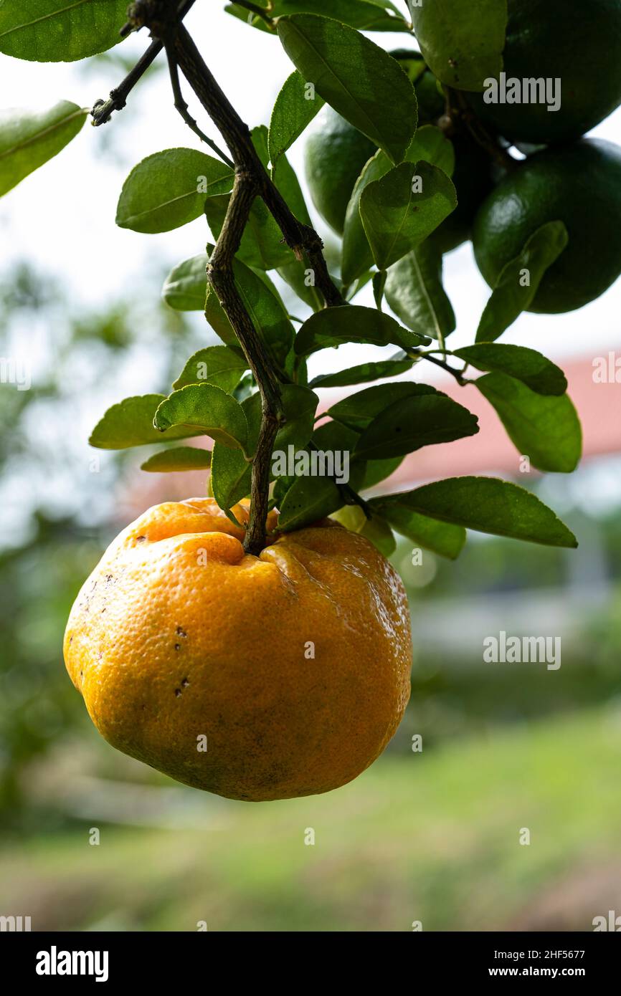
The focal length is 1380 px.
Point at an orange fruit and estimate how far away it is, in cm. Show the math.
Location: (242, 650)
Edges: (71, 615), (409, 689)
Span in pixels = √((409 - 71)² + (689 - 615)²) = 346 px
Real span ≈ 7.1 cm
Distance from the camera = focal length × real span / span in pixels = 1380 × 7.1 / 346 = 28.3 cm
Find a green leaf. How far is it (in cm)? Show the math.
Location: (490, 509)
Edges: (400, 495), (573, 535)
Span in pixels = √((573 - 400)² + (535 - 495)²) = 178 px
Real span ≈ 4.1 cm
Distance from the camera = focal length × real span / span in pixels = 1380 × 4.1 / 178 = 31.8 cm
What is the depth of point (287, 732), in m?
0.278
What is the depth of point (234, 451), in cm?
29.4
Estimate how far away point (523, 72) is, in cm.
32.1
